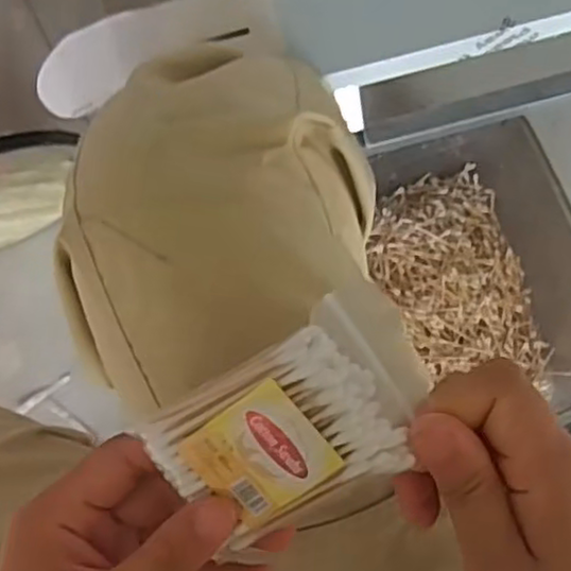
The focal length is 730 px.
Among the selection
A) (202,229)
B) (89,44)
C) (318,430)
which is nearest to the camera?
(318,430)

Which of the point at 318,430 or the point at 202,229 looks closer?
the point at 318,430

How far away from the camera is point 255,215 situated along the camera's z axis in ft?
1.025

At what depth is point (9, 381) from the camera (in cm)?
97.1

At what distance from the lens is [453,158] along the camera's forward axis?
94.7 cm

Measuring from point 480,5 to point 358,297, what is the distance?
0.461 m

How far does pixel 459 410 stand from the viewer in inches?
9.44

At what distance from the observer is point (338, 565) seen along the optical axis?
31.5 cm

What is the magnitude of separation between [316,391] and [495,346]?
2.422 feet

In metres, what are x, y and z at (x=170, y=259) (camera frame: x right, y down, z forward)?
(-0.046, -0.009, 0.302)

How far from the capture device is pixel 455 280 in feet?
2.993

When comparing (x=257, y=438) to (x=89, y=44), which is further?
(x=89, y=44)

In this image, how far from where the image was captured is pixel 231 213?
30.9 cm

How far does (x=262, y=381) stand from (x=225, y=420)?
0.019m

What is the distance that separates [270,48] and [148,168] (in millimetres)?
290

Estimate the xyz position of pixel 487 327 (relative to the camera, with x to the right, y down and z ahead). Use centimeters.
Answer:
(25.8, 5.6, 92.5)

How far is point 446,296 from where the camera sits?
35.88 inches

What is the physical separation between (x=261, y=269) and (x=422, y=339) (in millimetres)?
633

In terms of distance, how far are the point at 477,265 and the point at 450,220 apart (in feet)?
0.220

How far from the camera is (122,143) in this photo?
1.060 ft

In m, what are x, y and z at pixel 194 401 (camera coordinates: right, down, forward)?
(-0.031, 0.040, 0.249)

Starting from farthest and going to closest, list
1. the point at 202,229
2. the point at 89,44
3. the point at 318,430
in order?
the point at 89,44, the point at 202,229, the point at 318,430
